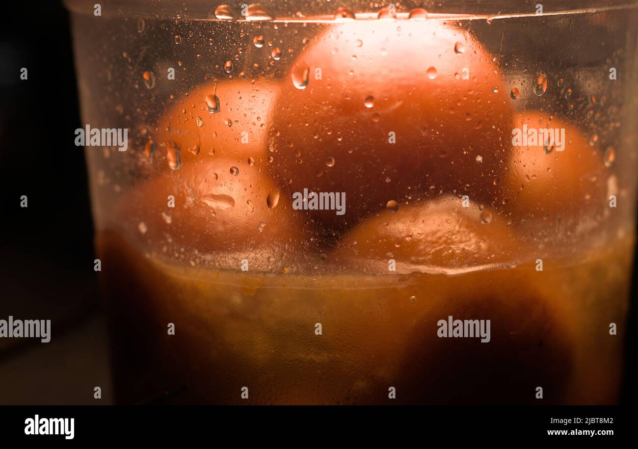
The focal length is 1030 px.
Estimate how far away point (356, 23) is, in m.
0.179
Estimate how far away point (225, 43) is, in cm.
18.4
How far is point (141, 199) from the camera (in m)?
0.199
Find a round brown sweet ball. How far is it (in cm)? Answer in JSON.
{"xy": [389, 117], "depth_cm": 18.0}
